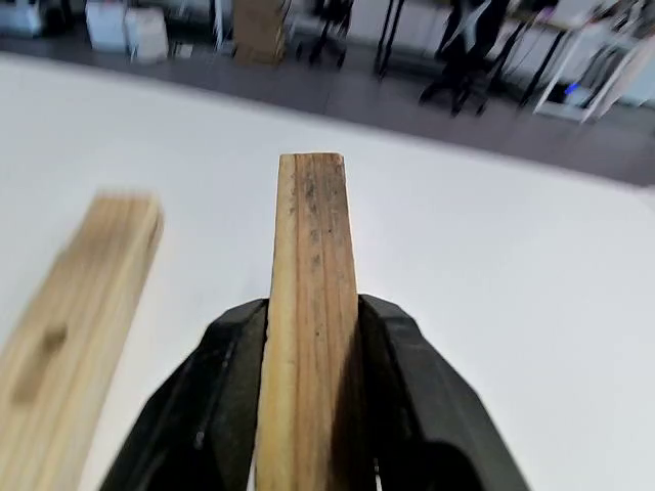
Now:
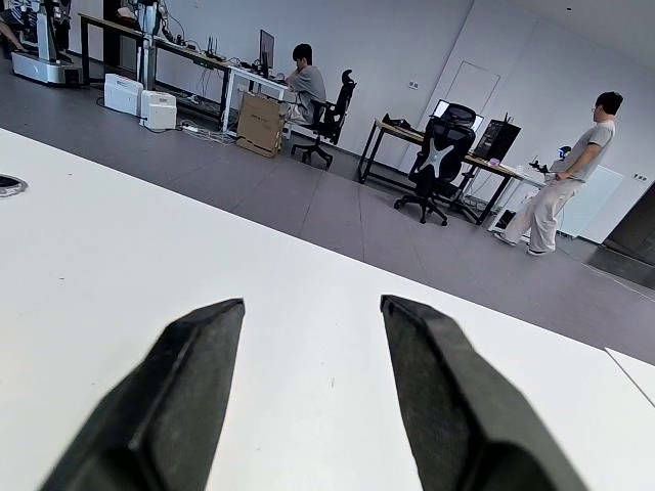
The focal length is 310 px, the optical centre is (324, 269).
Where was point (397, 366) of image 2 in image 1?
on the gripper
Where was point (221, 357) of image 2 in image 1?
on the gripper
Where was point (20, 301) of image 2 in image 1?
out of view
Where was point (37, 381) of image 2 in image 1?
out of view
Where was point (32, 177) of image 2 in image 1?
out of view
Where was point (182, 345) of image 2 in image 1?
on the gripper
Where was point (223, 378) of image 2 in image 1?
on the gripper
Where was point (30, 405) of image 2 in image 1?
out of view
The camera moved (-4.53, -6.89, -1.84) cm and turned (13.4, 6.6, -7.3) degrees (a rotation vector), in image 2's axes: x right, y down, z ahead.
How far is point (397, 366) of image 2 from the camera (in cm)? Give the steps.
In image 1: it moves with the camera, so can't triangulate
Estimated depth: about 8.9 cm
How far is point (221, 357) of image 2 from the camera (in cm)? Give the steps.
In image 1: it moves with the camera, so can't triangulate
Estimated depth: about 8.2 cm
